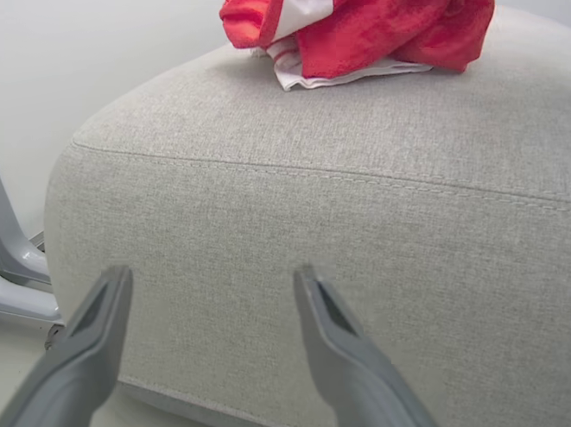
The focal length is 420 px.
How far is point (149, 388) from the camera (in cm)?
39.0
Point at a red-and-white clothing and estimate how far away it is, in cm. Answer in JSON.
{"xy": [363, 9], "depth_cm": 28.5}
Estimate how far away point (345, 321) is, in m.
0.082
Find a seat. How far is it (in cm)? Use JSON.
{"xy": [450, 252], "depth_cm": 23.2}
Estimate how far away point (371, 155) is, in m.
0.254
